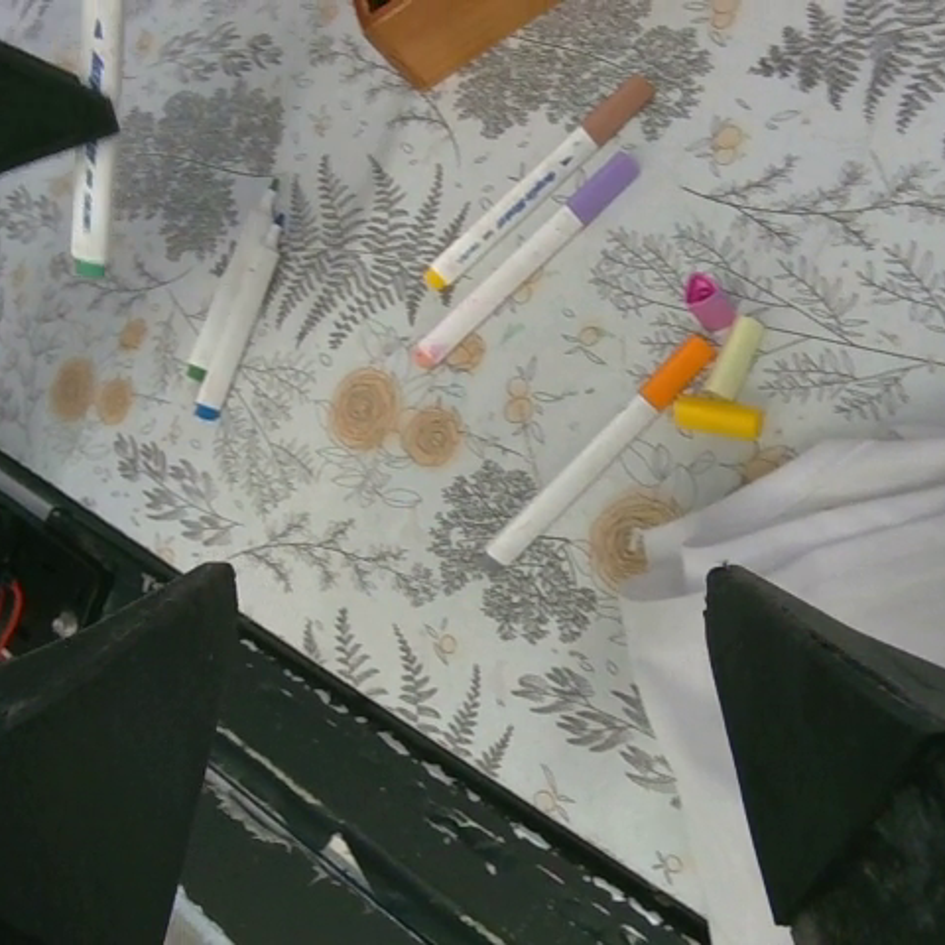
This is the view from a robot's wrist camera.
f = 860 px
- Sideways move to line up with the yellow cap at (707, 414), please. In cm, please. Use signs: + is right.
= 9
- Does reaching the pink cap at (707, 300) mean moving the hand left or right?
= right
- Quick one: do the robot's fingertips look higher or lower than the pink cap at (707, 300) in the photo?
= lower
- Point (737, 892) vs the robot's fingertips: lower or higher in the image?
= lower
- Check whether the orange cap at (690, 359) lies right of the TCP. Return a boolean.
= true
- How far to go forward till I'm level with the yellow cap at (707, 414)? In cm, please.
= 14
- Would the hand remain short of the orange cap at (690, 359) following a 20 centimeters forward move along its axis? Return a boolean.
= false
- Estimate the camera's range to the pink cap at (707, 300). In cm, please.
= 30
